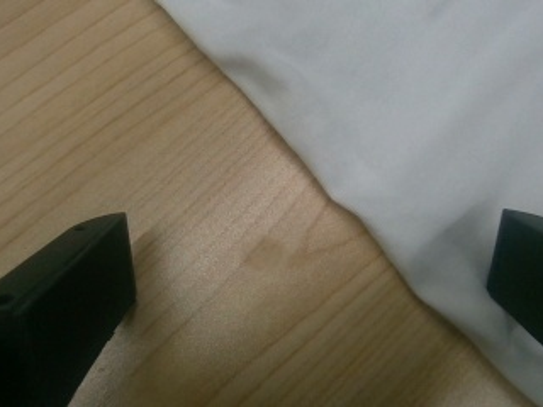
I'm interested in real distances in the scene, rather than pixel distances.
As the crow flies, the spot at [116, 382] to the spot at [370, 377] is 6.5 cm.
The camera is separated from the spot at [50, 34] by 12.1 cm.
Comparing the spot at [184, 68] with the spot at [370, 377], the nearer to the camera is the spot at [370, 377].
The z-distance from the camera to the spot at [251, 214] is 10.5 cm.
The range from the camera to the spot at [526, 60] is 11.9 cm.
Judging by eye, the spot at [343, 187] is 10.5 cm from the camera.
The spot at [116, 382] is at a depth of 9.3 cm.
